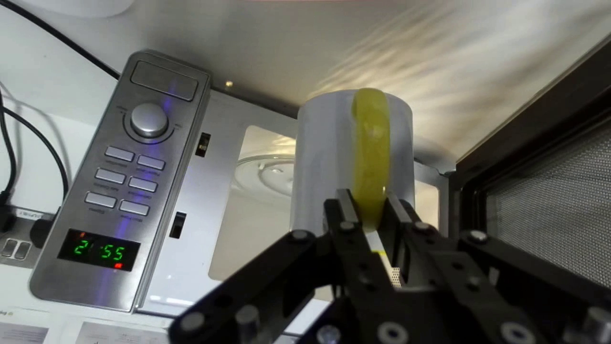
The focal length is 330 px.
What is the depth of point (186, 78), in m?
0.339
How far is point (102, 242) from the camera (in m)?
0.272
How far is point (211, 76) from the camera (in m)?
0.375
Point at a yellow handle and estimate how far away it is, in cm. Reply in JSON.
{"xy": [370, 103], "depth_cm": 16.2}
